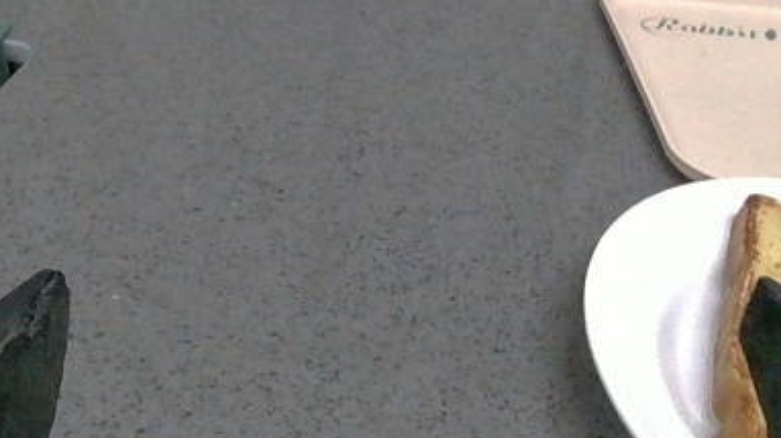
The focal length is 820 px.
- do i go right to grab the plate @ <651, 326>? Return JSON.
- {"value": true}
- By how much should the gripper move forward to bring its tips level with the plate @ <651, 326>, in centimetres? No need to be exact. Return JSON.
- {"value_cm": 17}
